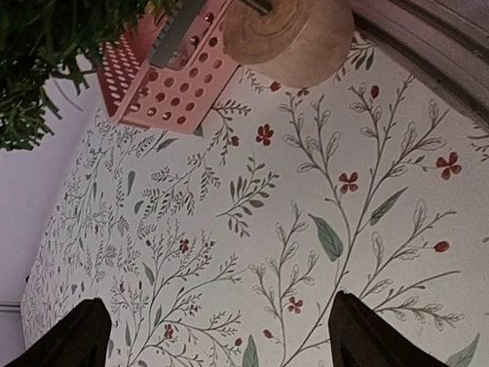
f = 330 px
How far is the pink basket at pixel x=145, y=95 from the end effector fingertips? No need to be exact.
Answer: About 19 centimetres
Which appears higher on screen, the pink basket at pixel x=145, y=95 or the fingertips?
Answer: The pink basket at pixel x=145, y=95
